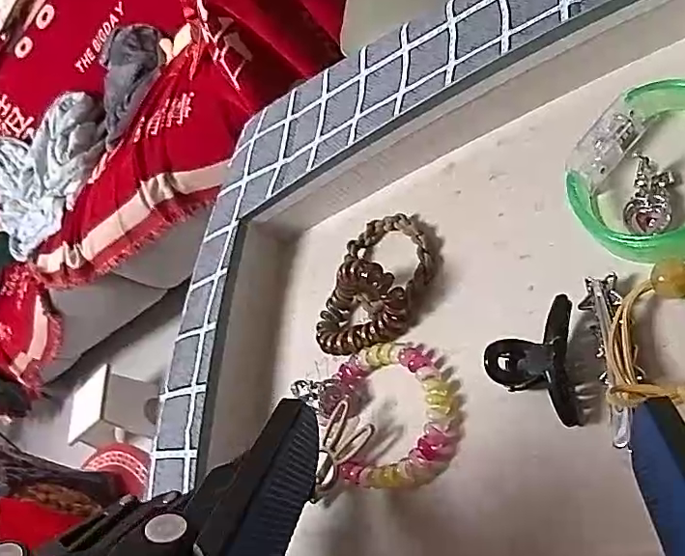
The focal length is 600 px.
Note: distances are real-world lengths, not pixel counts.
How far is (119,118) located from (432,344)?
138.2 centimetres

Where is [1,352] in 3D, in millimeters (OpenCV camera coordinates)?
(-1396, 300, 2106)

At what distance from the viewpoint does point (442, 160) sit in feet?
0.958

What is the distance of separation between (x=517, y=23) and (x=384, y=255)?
6.18 inches

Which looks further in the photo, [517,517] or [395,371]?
[395,371]

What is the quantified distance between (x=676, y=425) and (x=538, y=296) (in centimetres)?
12.5

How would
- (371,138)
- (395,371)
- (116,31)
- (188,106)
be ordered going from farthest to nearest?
(116,31) > (188,106) > (371,138) > (395,371)

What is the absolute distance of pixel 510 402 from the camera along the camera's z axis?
20.4 cm

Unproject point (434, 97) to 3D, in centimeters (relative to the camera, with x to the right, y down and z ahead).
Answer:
(4.1, -8.4, 26.7)

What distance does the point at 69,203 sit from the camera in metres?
1.534

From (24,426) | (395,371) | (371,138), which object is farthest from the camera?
(24,426)

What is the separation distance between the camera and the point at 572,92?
9.67 inches

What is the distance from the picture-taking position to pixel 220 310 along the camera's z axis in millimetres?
331

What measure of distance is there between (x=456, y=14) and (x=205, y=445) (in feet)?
0.979

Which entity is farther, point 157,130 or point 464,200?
point 157,130

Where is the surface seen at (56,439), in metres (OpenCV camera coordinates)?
(-1.213, 0.656, 2.204)

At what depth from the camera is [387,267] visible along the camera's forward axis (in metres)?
0.286

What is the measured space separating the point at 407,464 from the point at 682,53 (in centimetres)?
20.5

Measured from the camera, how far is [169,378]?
0.412 meters

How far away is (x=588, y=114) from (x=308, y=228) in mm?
181

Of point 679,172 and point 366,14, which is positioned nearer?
point 679,172

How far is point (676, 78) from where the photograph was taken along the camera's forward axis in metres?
0.207

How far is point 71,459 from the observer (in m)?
1.993
